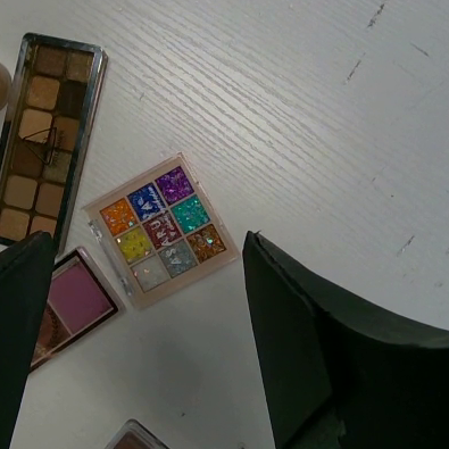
On a round trip from its current spot to the brown palette at column 58, row 76 and back, does the gripper's return leg head left in the camera view?
a. yes
b. no
=> b. no
If a flashlight at the brown palette at column 58, row 76 were aimed straight at the multicolour palette at column 157, row 226, which way across the photo would its beam point, left or right?
a. left
b. right
=> b. right
Because of the multicolour palette at column 157, row 226, which side of the frame is the risky lane, left or right?
a. right
b. left
=> b. left
